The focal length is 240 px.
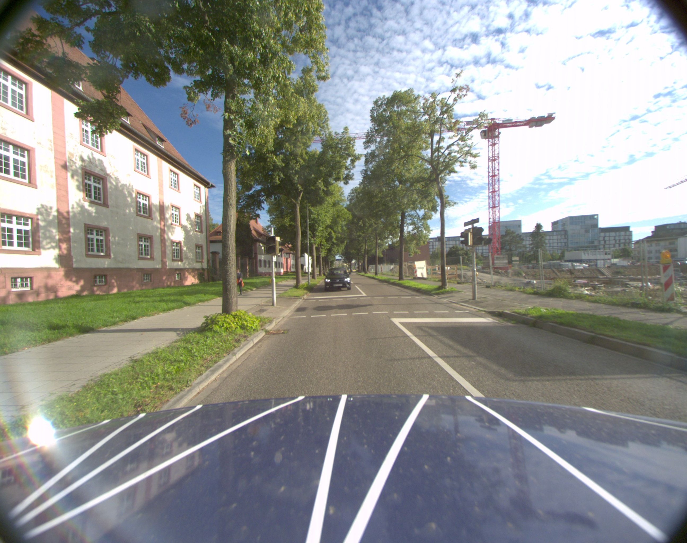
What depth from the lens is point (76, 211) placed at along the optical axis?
45.4 ft

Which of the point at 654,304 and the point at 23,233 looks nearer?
the point at 654,304

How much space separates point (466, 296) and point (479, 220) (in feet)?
12.7

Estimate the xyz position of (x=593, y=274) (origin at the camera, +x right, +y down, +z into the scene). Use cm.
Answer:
(6859, 15, 6659)

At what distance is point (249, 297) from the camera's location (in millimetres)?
13895

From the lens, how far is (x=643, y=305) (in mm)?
6986

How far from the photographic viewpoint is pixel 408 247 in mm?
24236

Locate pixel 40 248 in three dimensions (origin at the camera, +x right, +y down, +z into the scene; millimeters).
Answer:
(-15315, -1314, 12141)

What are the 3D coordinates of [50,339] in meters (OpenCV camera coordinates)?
(-6.59, 1.46, 5.40)

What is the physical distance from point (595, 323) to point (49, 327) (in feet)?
44.8

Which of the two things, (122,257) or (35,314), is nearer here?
(35,314)

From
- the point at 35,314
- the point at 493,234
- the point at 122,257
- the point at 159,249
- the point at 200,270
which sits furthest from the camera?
the point at 493,234

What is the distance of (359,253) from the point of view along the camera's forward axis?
57525 mm

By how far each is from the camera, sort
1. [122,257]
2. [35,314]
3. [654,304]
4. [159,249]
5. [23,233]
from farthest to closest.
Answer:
[159,249], [122,257], [23,233], [35,314], [654,304]

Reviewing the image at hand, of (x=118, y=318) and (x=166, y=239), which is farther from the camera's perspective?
(x=166, y=239)

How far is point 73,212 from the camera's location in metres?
13.7

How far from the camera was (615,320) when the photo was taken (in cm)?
631

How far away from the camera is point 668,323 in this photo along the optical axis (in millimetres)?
5885

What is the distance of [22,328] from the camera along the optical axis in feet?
19.3

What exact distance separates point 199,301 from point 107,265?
9997 millimetres

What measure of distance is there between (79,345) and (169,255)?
62.7 ft

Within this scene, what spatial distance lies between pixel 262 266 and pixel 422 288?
40077 millimetres

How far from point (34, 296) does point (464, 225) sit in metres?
20.8
